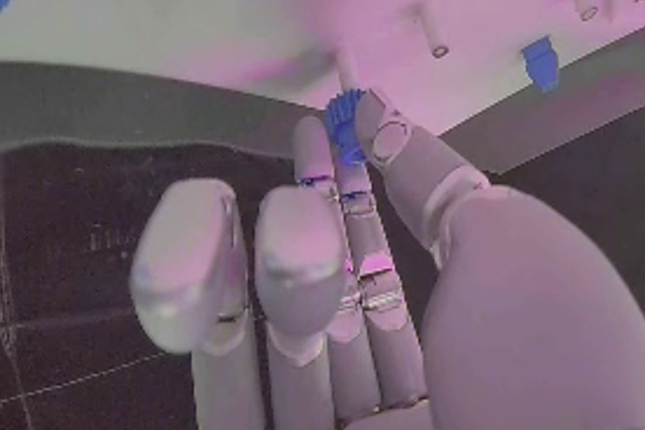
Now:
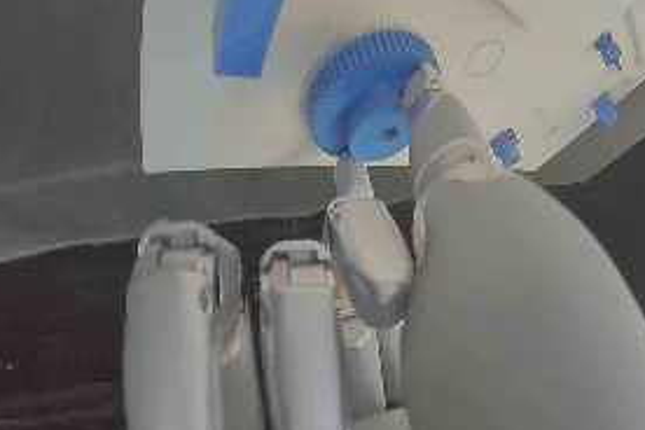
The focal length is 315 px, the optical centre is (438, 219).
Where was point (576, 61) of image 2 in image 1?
out of view
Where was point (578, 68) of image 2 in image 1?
out of view
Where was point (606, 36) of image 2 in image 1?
out of view
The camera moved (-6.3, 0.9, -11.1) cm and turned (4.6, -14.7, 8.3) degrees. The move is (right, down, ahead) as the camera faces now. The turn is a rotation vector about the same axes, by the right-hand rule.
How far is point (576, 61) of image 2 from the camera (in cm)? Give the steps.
Same point in image 1: out of view, so can't triangulate
Estimated depth ≈ 19.9 cm
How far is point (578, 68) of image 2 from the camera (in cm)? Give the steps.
Same point in image 1: out of view, so can't triangulate
Estimated depth ≈ 20.8 cm
